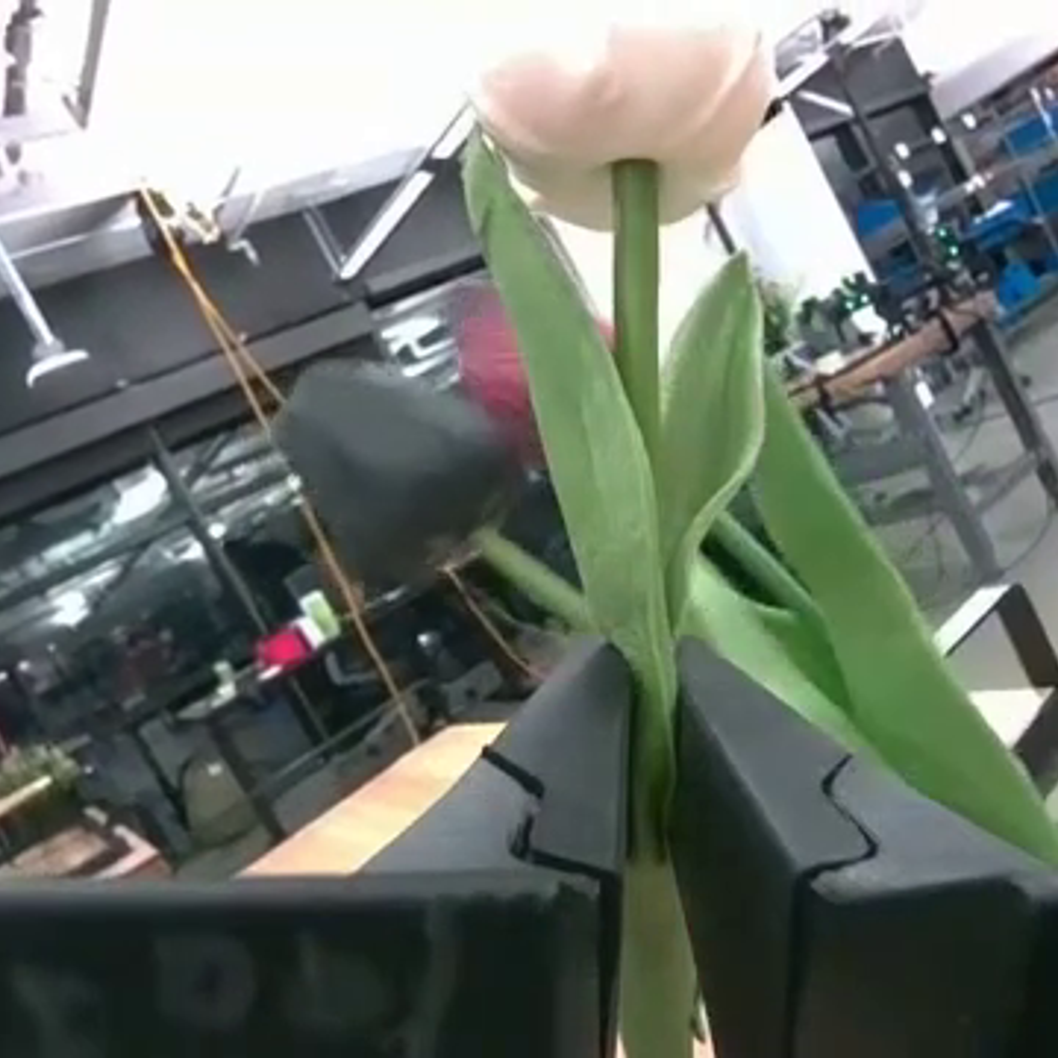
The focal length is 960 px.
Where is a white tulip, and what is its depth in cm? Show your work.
Pixel: (618, 107)
Edges: (501, 152), (775, 85)
Span in the image = sqrt((775 - 501)^2 + (152 - 85)^2) = 282 px
Physical span: about 3.0 cm
Depth = focal length * physical span / span in the image = 960 * 3.0 / 282 = 10.2 cm
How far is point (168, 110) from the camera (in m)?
3.435
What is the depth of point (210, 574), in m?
4.399
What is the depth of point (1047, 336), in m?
5.161
